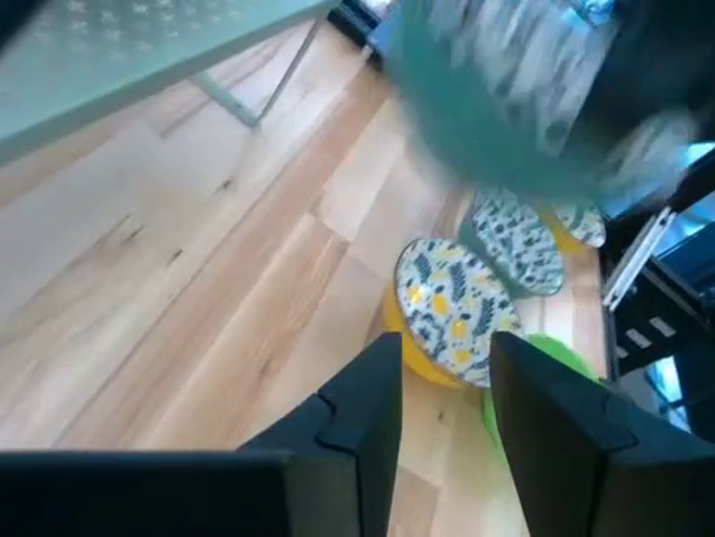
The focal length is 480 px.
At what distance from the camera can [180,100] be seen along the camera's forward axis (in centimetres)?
39.3

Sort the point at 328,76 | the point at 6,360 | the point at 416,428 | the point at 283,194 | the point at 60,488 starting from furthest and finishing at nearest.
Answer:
the point at 328,76 > the point at 283,194 > the point at 416,428 > the point at 6,360 > the point at 60,488

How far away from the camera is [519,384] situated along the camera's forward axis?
84 mm

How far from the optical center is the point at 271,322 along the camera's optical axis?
1.069ft

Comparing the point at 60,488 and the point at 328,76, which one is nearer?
the point at 60,488

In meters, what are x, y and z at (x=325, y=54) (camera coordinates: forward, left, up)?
(0.548, 0.035, 0.240)

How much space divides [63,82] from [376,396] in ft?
0.529

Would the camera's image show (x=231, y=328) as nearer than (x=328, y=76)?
Yes

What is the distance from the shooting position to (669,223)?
590 millimetres

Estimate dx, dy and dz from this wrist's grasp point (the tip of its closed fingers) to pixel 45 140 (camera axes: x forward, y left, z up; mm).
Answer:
(58, 121, 61)

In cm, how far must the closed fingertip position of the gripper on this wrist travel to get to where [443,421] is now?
26.7

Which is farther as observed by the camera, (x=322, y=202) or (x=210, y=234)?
(x=322, y=202)

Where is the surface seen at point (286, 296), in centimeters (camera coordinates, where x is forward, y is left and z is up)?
(34.4, 4.9, -1.9)

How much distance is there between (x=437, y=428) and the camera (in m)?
0.349

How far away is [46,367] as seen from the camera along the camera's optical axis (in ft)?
0.813

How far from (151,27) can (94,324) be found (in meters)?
0.153

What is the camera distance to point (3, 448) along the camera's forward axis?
0.223m

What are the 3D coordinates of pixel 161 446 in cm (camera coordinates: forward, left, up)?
(25.3, 9.8, -9.0)

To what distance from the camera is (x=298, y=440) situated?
2.42 inches

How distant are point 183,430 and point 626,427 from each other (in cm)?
24.7

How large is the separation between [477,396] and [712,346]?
0.549 m

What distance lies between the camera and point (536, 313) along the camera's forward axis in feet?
1.627

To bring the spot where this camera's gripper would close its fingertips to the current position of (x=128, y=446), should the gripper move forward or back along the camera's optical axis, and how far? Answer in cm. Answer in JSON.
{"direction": "forward", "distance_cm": 13.8}

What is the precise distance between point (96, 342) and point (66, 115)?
0.455 ft

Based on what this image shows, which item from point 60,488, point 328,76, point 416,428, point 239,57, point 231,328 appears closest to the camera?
point 60,488

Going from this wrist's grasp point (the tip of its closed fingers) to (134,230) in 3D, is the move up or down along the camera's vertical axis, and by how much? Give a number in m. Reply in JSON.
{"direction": "up", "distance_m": 0.044}

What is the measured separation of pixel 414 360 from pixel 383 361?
260mm
